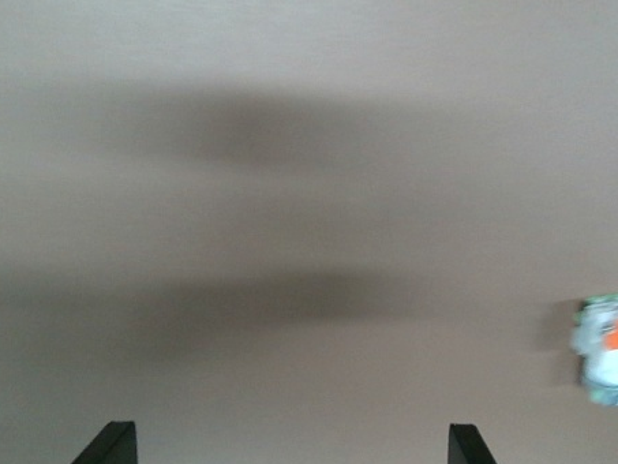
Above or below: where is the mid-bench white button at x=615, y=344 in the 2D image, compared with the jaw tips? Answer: above
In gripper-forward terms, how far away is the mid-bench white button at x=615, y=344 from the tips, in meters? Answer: 0.137 meters
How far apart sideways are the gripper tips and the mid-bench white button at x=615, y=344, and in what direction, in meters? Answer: right by 0.175 meters
